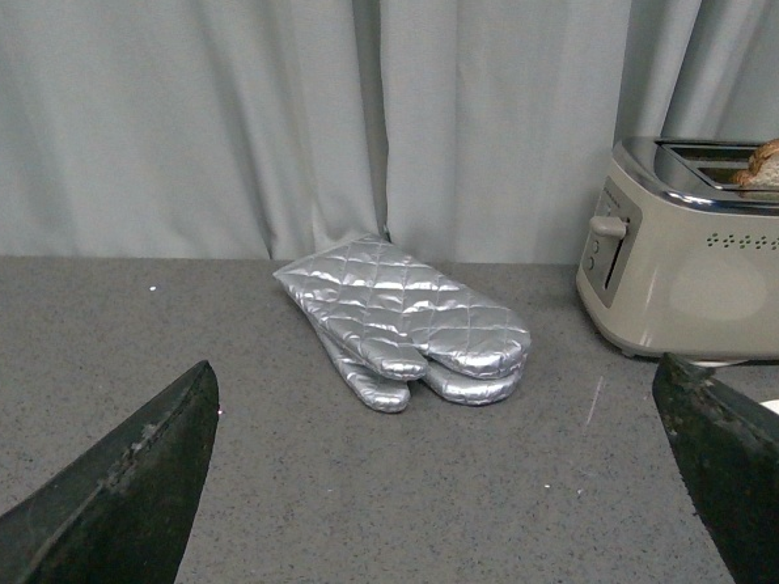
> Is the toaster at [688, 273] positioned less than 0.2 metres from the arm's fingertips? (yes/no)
No.
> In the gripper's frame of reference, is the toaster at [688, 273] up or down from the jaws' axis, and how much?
0.160 metres down.
